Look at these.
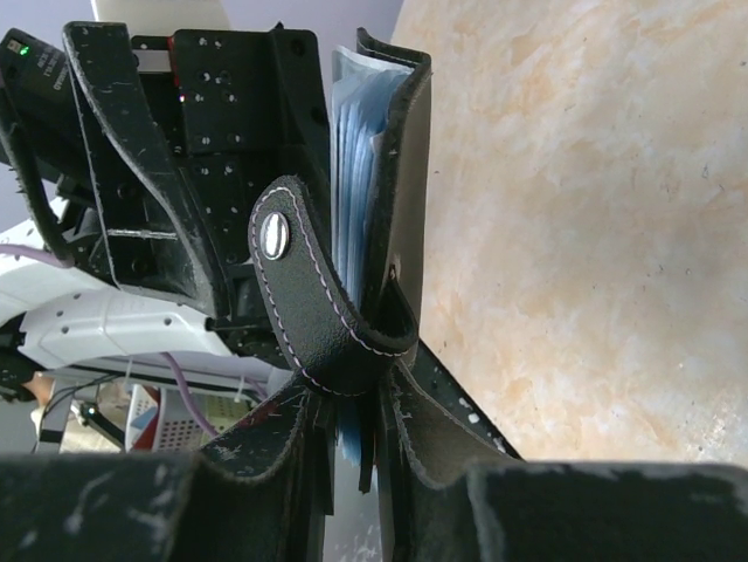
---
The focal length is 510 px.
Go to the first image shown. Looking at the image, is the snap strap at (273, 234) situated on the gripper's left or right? left
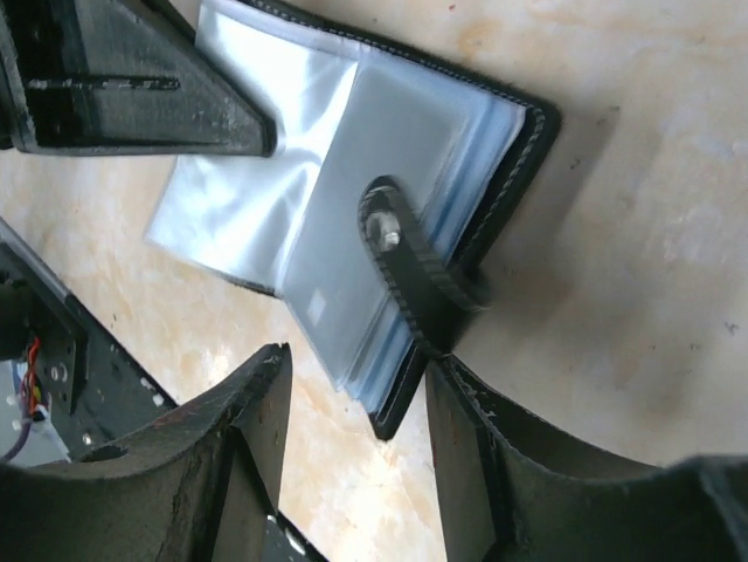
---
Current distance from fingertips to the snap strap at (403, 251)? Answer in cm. approximately 3.6 cm
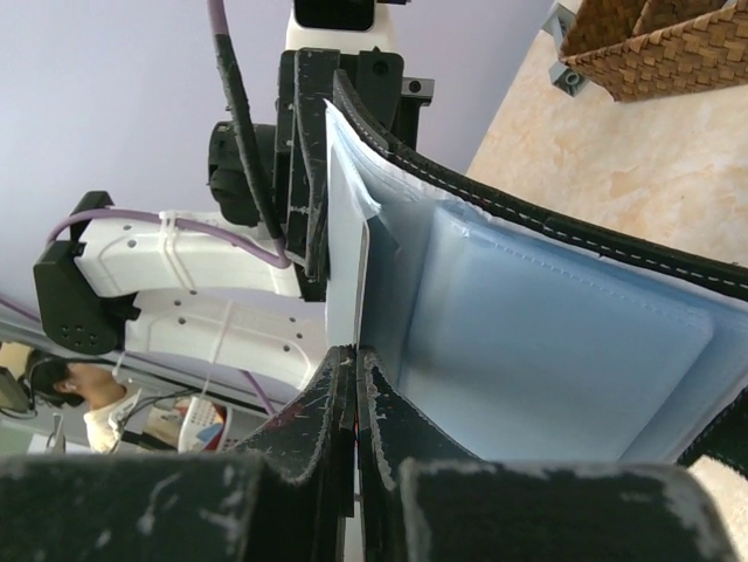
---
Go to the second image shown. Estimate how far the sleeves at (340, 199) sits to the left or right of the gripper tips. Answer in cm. left: 0.5 cm
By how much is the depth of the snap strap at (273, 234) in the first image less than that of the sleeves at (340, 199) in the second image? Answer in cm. 5.1 cm
